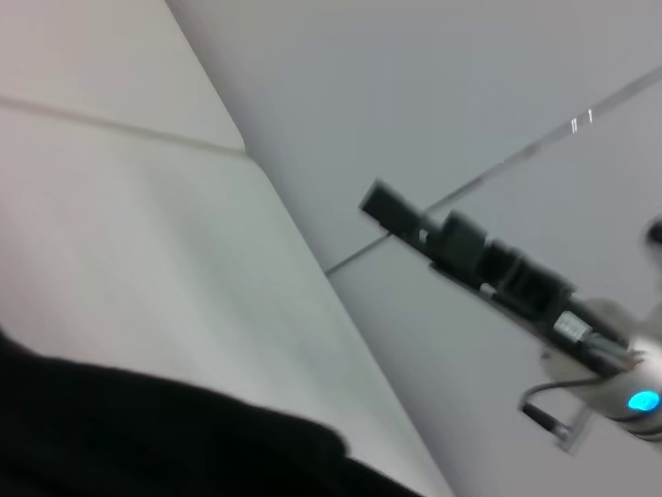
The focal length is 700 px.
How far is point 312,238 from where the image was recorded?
2.750 ft

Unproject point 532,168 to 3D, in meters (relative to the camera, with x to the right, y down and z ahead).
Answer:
(0.213, -0.085, 0.760)

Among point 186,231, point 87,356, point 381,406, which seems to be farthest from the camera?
point 381,406

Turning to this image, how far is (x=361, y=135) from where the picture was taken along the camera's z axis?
31.99 inches

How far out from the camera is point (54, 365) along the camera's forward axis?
33.1 centimetres

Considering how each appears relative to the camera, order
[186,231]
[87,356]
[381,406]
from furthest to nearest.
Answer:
[381,406] → [186,231] → [87,356]

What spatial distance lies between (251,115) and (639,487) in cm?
59.5

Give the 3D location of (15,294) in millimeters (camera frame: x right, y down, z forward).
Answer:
(-163, 24, 361)

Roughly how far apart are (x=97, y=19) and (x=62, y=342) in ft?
1.243

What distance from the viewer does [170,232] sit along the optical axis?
54.2 centimetres

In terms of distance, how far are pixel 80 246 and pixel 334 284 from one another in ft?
1.427

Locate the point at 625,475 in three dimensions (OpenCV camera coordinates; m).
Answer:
(0.309, 0.239, 0.751)

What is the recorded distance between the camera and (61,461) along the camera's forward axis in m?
0.307

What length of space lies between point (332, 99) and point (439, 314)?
0.276 m

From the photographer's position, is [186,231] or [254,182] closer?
[186,231]

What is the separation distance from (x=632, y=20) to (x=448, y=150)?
0.713 feet

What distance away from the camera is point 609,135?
73.5cm

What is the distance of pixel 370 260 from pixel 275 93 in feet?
0.751

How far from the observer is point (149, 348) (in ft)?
1.427

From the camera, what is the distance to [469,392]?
2.600 ft

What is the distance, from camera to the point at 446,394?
2.625 feet

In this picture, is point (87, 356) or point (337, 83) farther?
point (337, 83)

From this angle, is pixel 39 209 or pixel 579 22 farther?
pixel 579 22
